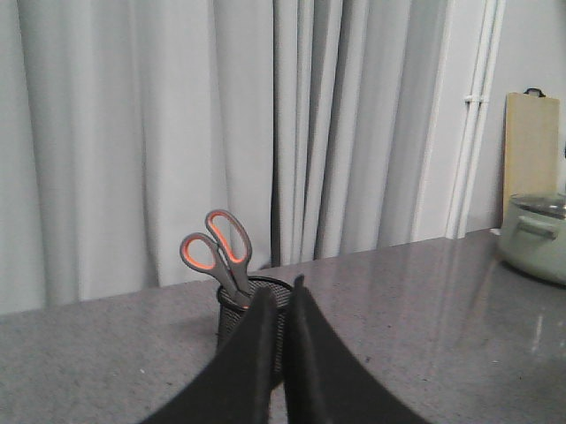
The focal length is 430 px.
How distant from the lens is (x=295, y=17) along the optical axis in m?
0.740

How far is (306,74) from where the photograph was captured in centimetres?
77.9

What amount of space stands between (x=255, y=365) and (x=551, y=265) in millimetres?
915

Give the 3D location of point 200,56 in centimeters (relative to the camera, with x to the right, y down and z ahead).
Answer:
(-12.0, -19.9, 62.9)

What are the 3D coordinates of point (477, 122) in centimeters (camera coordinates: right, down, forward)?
(47.0, -17.5, 106.7)

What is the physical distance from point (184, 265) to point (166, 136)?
209 millimetres

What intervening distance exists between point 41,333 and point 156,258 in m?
0.194

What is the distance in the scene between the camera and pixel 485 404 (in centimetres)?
48.0

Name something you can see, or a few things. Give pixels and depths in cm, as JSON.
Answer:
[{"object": "pale green pot", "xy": [537, 235], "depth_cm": 84.0}, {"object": "bin", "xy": [232, 310], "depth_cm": 44.6}]

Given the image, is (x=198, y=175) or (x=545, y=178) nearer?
(x=198, y=175)

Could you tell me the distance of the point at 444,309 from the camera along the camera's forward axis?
698 millimetres

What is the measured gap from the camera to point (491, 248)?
1.045m

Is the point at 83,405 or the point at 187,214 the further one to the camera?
the point at 187,214

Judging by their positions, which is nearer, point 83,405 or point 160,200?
point 83,405

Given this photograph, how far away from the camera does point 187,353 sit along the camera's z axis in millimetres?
521

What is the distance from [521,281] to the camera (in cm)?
84.8

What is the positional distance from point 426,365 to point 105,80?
54.1 cm

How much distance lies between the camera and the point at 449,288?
783 mm
